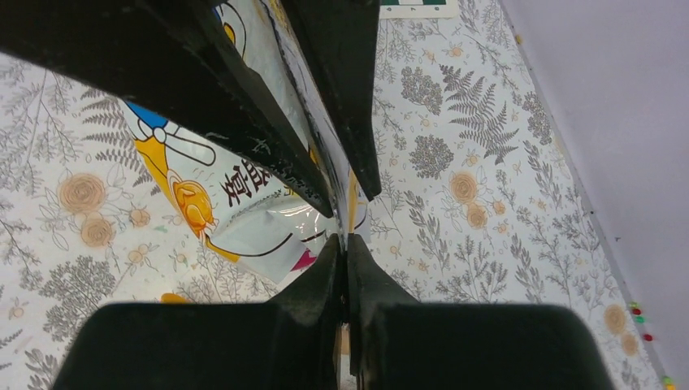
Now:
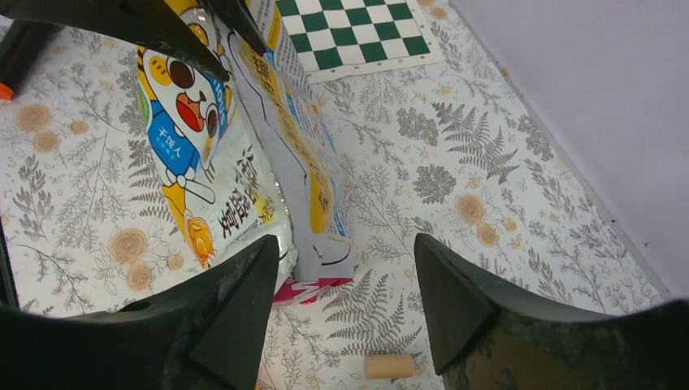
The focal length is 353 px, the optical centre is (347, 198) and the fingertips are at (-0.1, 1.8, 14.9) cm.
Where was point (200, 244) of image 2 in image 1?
[193, 212]
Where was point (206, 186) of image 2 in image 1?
[199, 143]
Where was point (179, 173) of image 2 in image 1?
[156, 126]
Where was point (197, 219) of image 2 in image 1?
[187, 183]
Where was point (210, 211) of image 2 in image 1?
[208, 174]
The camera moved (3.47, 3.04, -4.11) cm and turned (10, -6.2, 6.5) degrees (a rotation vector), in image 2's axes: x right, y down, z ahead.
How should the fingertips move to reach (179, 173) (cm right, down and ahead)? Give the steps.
Match in image 1: (156, 126)
Lens distortion: small
Without the rotation = (156, 126) rotated by (-10, 6.2, -6.5) degrees = (202, 209)
Disparity in y = 209 - 173 = 36 px
Pixels from centre = 209 - 198 = 11 px
Depth = (focal length * move down - pixels from centre * move ahead) / disparity = (353 * 3.04 - 11 * (-4.11)) / 36 = (1073.12 - (-45.21)) / 36 = 1118.33 / 36 = 31.1 cm
Right of the camera ≈ -15.0 cm
Down from the camera ≈ -2.3 cm
From the fingertips = (right, down, depth) - fingertips = (-15.0, -2.3, 31.1) - (-0.1, 1.8, 14.9) = (-14.9, -4.1, 16.2) cm
Between the fingers? no
